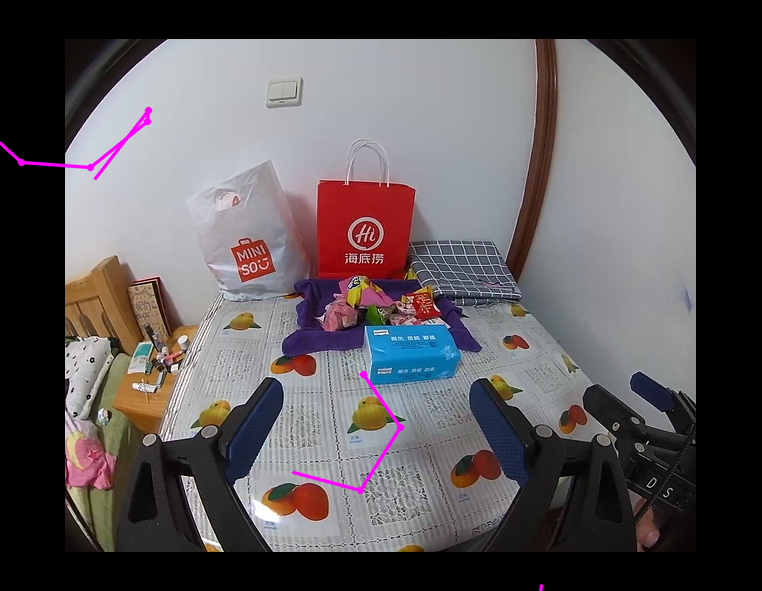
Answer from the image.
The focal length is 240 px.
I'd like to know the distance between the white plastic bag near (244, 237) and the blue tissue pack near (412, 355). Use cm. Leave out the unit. 41.6
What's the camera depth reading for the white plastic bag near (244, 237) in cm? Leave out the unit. 44.8
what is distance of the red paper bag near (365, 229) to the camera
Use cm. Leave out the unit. 54.0
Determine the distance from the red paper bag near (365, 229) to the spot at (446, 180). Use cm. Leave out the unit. 30.3
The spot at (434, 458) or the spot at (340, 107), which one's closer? spot at (434, 458)
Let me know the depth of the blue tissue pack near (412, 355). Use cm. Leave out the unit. 37.4
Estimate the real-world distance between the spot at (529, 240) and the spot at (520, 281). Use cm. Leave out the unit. 16.0
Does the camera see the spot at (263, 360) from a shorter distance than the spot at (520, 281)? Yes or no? Yes.
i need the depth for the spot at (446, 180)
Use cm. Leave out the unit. 60.8
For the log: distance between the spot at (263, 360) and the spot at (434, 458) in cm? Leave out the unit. 32.8
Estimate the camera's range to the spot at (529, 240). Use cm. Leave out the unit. 71.8
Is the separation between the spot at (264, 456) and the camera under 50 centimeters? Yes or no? Yes.
